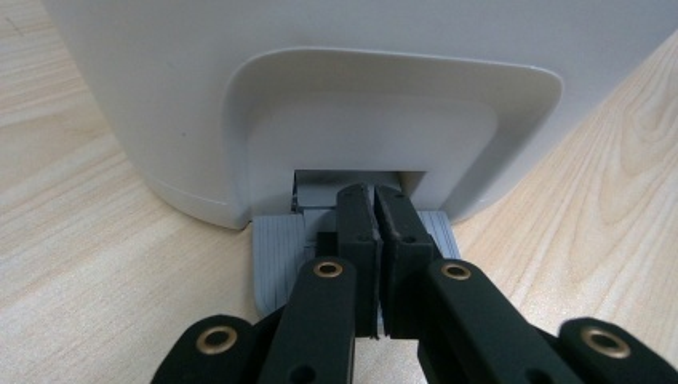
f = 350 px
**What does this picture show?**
A black gripper is positioned over a grey ribbed pedal at the base of a pale plastic-looking object on a light wood-grain surface.

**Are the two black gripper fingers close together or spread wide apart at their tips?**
Close together

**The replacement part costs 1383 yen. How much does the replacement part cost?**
1383 yen

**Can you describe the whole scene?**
A black two-fingered gripper reaches in from the bottom of the view over a grey ribbed pedal. The pedal sticks out of a slot in a recess at the base of a smooth, pale container-like object. Everything rests on a surface with a light wood grain.

**Find the depth of point (285, 245). [cm] Digits only.**
9.5

